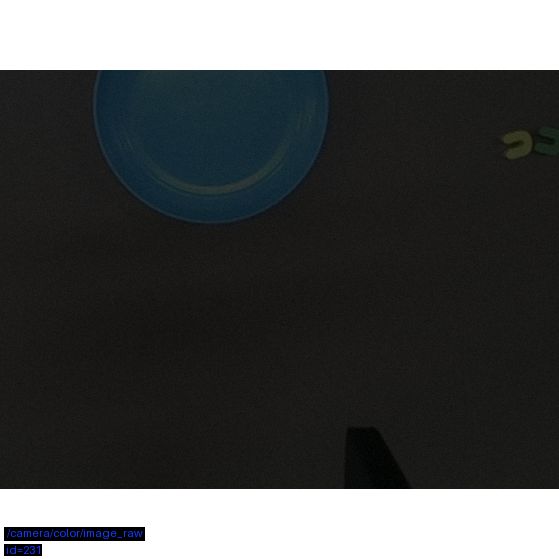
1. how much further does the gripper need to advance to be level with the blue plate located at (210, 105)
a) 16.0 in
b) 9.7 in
a)
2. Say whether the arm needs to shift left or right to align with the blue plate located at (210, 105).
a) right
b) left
a)
